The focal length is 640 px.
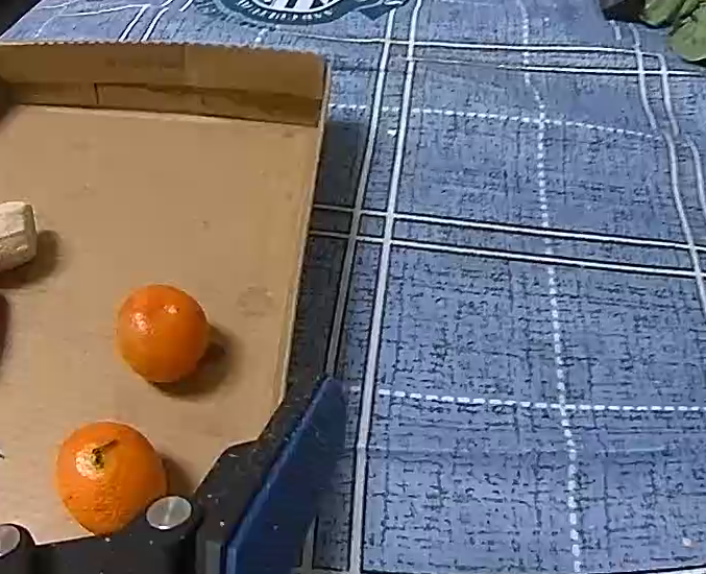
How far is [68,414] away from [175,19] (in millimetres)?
267

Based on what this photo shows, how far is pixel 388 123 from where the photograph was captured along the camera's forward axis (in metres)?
0.317

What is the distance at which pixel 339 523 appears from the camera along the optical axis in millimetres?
197

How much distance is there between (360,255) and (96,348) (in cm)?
11.4

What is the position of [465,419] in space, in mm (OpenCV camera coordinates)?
(37, 46, 218)

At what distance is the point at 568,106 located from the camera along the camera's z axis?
32.7 cm

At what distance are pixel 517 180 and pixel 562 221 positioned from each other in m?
0.033

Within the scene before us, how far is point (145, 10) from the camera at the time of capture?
38.0 centimetres

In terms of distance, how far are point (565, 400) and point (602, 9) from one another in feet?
1.053

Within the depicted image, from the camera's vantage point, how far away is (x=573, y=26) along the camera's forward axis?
38.3 centimetres

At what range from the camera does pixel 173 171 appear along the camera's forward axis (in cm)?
29.0

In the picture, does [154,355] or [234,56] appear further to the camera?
[234,56]

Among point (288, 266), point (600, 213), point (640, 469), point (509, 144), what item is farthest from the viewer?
point (509, 144)

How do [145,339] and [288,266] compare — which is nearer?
[145,339]

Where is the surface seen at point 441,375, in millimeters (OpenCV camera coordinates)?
(31, 32, 232)

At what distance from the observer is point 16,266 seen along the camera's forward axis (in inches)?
9.80

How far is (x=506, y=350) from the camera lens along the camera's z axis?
0.238m

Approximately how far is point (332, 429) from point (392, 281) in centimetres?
14.6

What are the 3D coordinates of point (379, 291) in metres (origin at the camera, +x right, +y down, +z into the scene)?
(0.010, 0.002, 0.254)

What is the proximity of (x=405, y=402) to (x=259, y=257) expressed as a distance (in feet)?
0.278

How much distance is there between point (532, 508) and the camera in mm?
198

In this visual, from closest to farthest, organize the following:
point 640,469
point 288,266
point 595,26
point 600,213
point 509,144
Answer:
1. point 640,469
2. point 288,266
3. point 600,213
4. point 509,144
5. point 595,26

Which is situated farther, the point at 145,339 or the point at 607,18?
the point at 607,18
